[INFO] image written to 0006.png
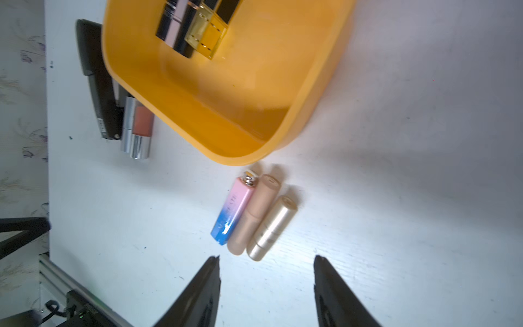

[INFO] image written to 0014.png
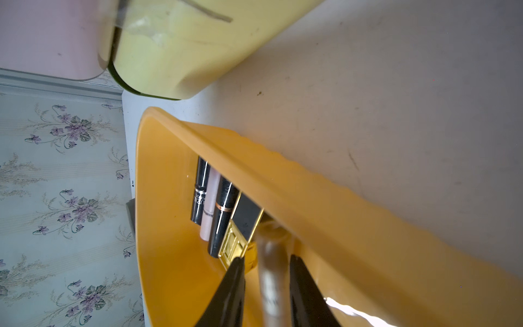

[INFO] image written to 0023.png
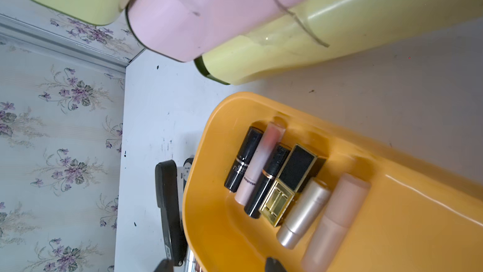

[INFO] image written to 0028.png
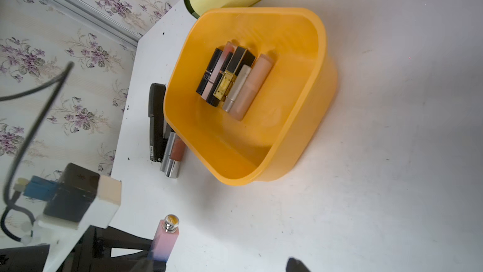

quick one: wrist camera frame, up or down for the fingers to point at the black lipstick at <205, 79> up
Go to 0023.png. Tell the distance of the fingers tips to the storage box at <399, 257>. 0.140 metres
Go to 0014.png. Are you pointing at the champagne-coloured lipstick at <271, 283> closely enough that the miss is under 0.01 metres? no
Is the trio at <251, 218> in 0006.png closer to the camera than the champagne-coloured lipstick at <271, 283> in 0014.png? no
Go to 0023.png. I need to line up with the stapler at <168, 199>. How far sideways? left: 0.070 metres
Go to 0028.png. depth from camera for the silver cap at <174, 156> 0.390 metres
